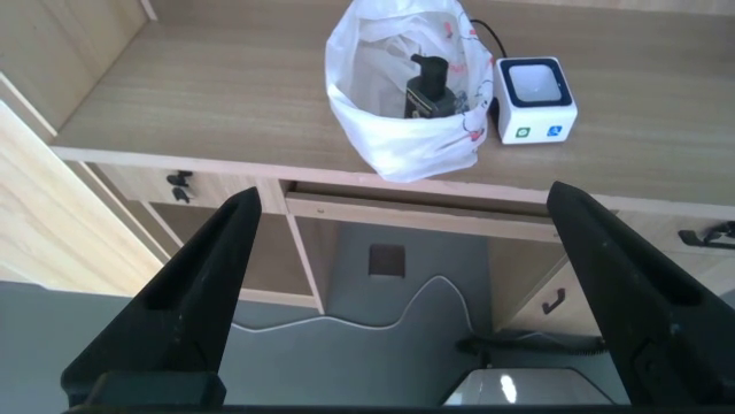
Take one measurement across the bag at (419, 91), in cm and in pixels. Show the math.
True size ≈ 20.8 cm
Edges: (326, 91), (493, 91)
Apparent size = 493 − 326 = 167 px
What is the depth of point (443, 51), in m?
0.62
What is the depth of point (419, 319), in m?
1.12
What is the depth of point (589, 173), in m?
0.52
